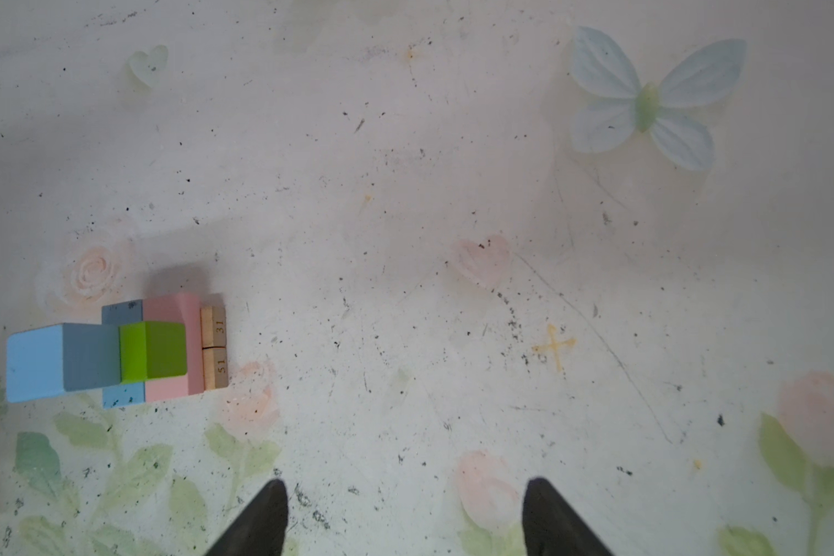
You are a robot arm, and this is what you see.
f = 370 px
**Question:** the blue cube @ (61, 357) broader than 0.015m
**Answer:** yes

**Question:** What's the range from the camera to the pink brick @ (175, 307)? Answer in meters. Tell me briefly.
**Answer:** Depth: 0.229m.

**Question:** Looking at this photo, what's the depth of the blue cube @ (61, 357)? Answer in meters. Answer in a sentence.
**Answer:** Its depth is about 0.168m.

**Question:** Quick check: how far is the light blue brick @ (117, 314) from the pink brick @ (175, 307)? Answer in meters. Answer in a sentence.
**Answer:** It comes to 0.041m.

